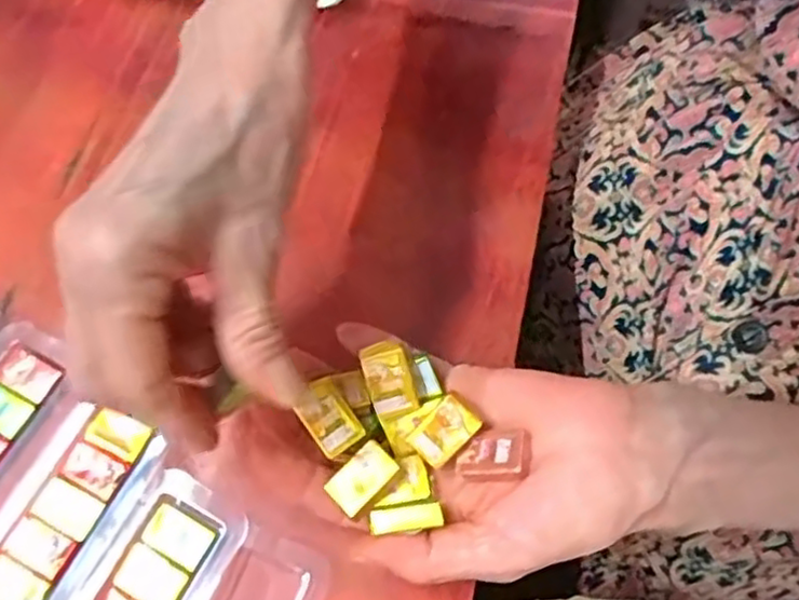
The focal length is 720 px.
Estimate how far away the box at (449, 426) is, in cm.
26.3
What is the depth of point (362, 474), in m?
0.257
